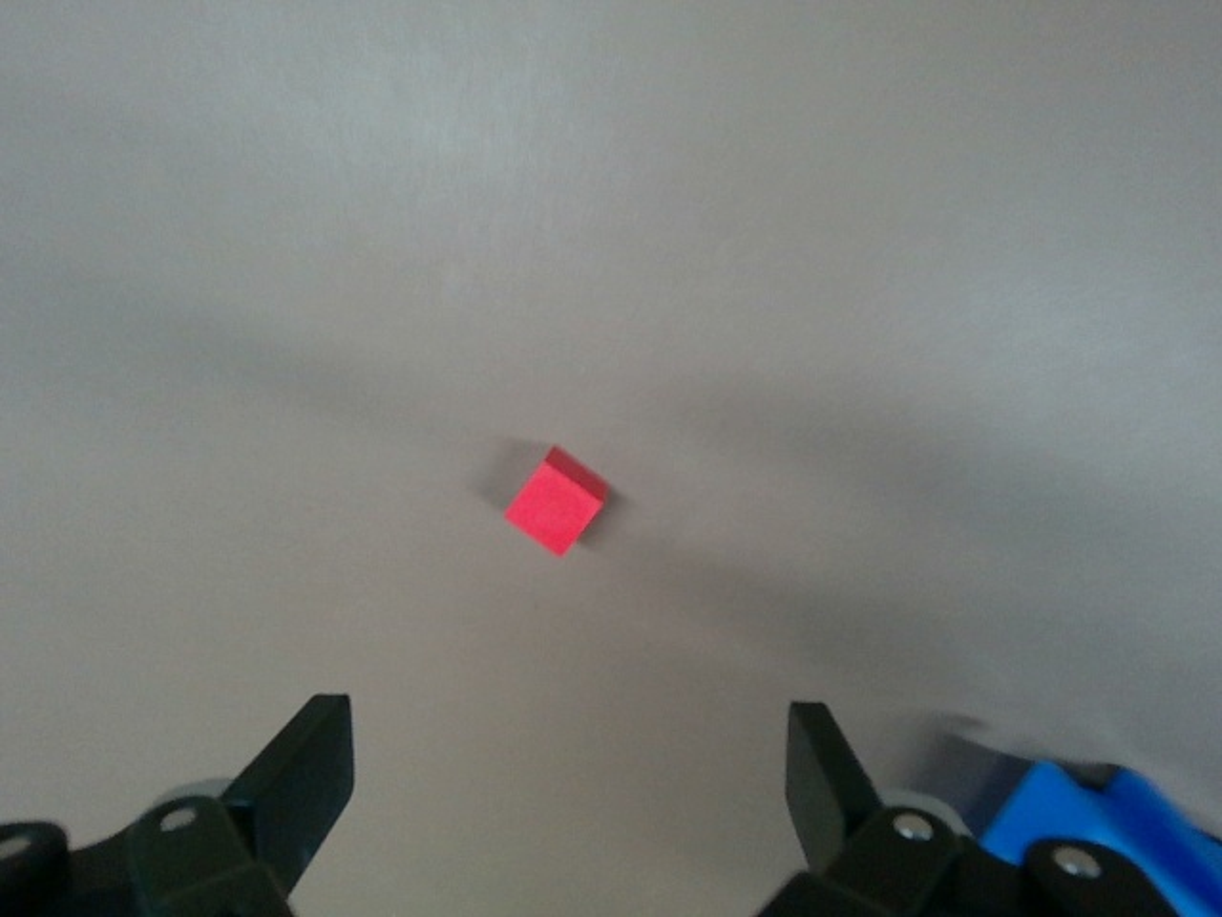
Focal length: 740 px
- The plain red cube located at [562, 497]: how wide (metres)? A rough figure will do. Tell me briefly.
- The real width of the plain red cube located at [562, 497] is roughly 0.03 m.
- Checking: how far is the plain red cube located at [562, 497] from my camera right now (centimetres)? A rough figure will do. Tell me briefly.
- Along the camera's viewing axis, the plain red cube located at [562, 497] is 36 cm out.
